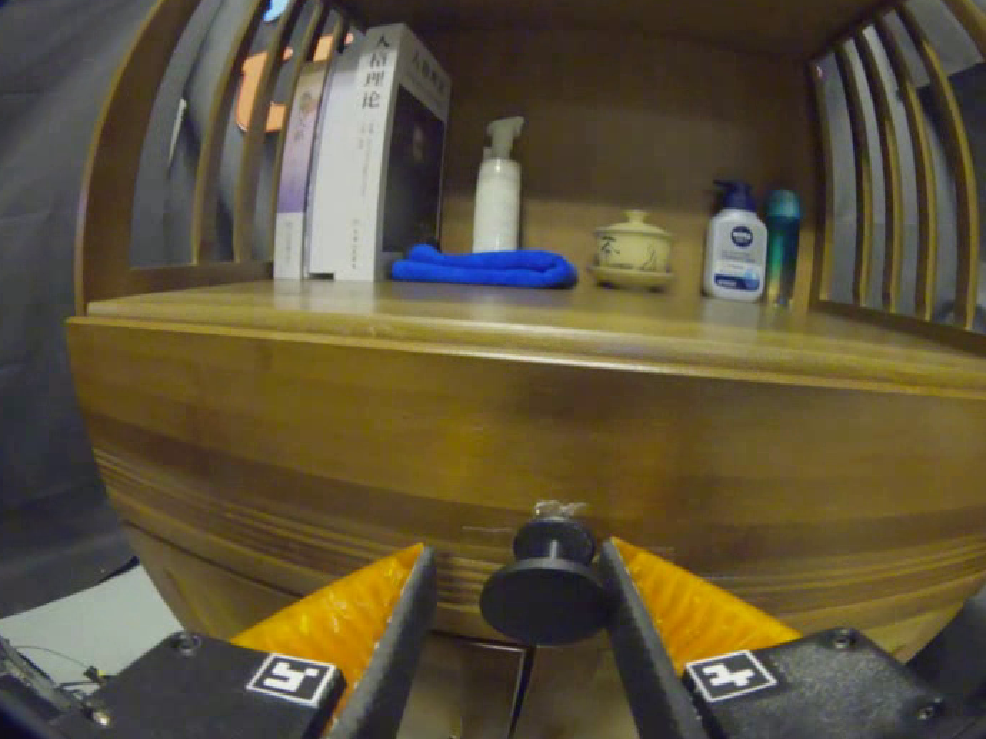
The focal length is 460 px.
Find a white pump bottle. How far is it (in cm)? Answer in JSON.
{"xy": [498, 190], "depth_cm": 42.1}
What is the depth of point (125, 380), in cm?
16.5
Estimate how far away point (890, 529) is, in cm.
13.8
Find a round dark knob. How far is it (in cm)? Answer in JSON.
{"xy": [545, 583], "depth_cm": 11.3}
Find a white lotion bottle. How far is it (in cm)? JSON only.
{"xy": [735, 250], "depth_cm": 41.2}
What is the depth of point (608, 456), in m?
0.145
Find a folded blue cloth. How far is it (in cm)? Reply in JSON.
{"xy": [485, 266], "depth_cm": 34.6}
